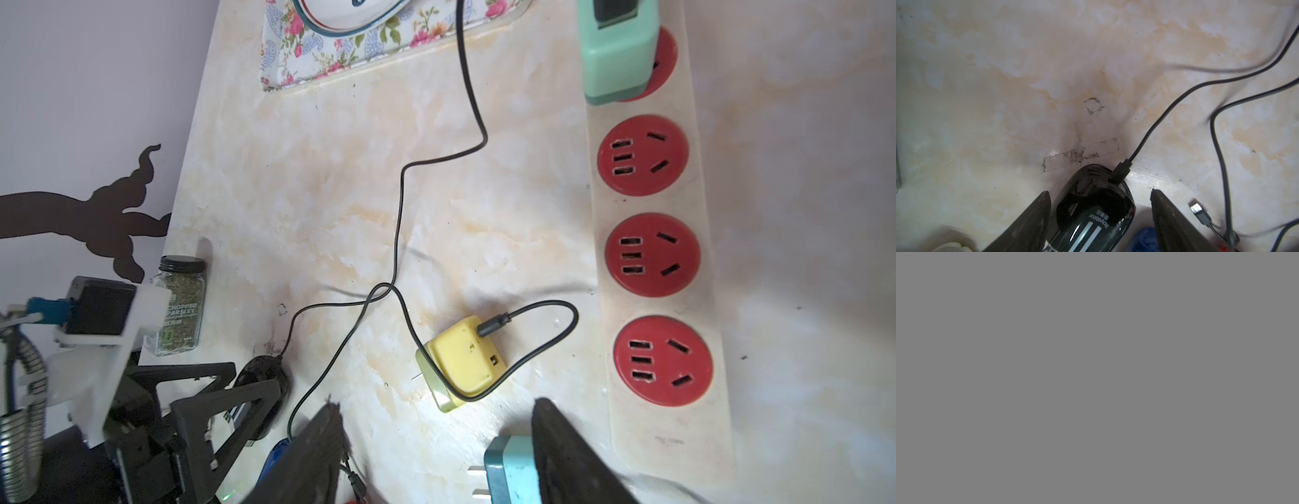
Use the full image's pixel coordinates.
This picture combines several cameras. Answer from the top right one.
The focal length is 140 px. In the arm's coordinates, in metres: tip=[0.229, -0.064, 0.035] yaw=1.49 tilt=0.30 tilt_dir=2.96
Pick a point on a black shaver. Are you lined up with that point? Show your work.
Black shaver: pixel (1092, 209)
Going straight down, the gripper lands at: (1099, 201)
Gap right in the image ≈ -0.005 m
Gap up in the image ≈ -0.001 m
Image right, in the arm's axes = (cos(yaw), sin(yaw)) = (cos(1.49), sin(1.49)) = (0.081, 0.997)
Image up, in the arm's axes = (-sin(yaw), cos(yaw)) = (-0.997, 0.081)
Move = gap right × image right + gap up × image up = -0.005 × (0.081, 0.997) + (-0.001) × (-0.997, 0.081) = (0.001, -0.005) m
Target = tip + move = (0.229, -0.064) + (0.001, -0.005) = (0.230, -0.069) m
Length of the move = √(0.001² + (-0.005)²) = 0.005 m
Lined up (within 0.02 m)? 0.005 < 0.02, so yes
